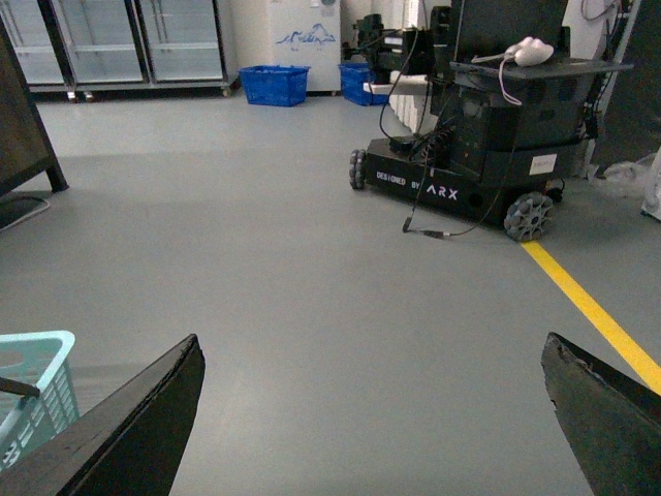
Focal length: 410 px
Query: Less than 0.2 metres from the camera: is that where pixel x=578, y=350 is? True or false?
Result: true
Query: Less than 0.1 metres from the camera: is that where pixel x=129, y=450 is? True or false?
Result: true
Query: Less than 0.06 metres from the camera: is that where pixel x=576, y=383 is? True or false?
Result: false
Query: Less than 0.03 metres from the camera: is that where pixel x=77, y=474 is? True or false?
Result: false
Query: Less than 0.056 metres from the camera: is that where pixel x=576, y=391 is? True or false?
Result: false
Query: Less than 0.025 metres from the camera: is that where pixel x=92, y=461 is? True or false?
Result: false
